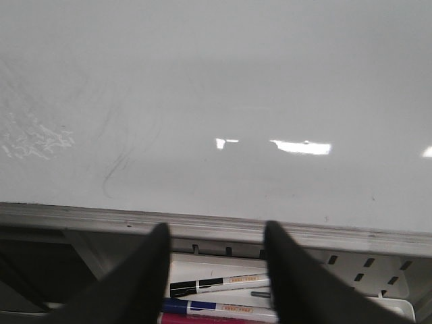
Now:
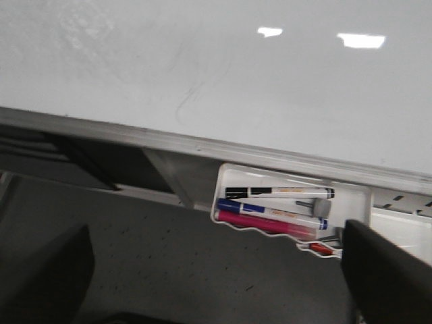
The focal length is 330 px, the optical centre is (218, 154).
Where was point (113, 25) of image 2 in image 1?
[38, 97]
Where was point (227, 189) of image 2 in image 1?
[172, 285]
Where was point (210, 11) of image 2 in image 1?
[137, 78]
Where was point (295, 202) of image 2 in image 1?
[251, 293]
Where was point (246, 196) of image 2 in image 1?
[194, 291]
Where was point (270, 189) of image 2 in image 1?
[221, 280]
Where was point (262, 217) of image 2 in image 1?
[213, 316]
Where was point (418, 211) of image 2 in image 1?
[383, 292]
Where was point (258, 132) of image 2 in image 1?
[194, 198]
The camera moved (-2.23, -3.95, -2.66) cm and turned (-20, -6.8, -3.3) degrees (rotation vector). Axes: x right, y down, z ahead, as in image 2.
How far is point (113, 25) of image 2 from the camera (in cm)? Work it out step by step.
In image 1: (38, 97)
Lens distortion: small
With the camera's turn undone = (38, 97) rotated by (20, 6.8, 3.3) degrees = (73, -38)
Disparity in y = -38 − 25 = -63 px
Pixels from centre = -38 − 154 = -192 px
Depth = (focal length × move down − pixels from centre × move ahead) ÷ disparity = (330 × (-3.95) − (-192) × (-2.66)) ÷ (-63) = (-1303.5 − 510.72) ÷ (-63) = -1814.22 ÷ (-63) = 28.8 cm
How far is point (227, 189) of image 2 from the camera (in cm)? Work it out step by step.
In image 1: (172, 285)
Lens distortion: small
With the camera's turn undone = (172, 285) rotated by (20, 6.8, 3.3) degrees = (210, 161)
Disparity in y = 161 − 189 = -28 px
Pixels from centre = 161 − 154 = 7 px
Depth = (focal length × move down − pixels from centre × move ahead) ÷ disparity = (330 × (-3.95) − 7 × (-2.66)) ÷ (-28) = (-1303.5 − (-18.62)) ÷ (-28) = -1284.88 ÷ (-28) = 45.9 cm
